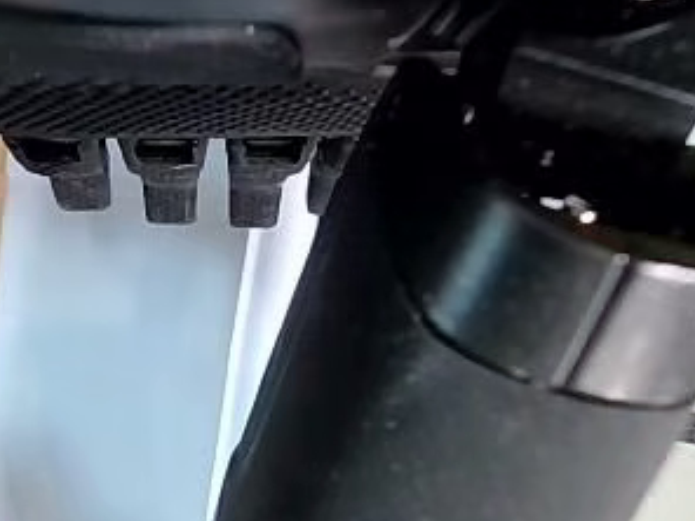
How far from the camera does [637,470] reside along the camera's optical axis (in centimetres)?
6.6

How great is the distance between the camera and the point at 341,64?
0.067 metres

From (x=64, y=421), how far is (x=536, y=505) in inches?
17.14

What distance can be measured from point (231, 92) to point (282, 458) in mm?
52

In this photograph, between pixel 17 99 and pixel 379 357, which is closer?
pixel 379 357

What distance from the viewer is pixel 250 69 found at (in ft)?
0.220

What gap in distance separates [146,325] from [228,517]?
33.7cm

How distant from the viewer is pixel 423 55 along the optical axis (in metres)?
0.066

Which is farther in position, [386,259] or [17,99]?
[17,99]

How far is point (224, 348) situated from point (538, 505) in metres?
0.300

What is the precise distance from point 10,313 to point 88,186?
381 mm

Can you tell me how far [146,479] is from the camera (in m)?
0.382

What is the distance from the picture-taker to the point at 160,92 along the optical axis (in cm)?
9.9

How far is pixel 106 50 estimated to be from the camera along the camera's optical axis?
6.2 centimetres

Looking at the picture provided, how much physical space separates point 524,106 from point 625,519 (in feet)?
0.125

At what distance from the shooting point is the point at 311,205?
0.585 ft

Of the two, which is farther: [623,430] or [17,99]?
[17,99]

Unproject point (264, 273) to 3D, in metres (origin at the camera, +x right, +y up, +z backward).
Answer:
(-0.041, -0.006, -0.341)

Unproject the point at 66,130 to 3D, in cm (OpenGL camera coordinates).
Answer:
(-4.8, 2.2, -11.6)

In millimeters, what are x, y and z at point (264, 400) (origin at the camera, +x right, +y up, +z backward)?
(-9, -14, -73)

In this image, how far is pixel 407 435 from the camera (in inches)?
2.44
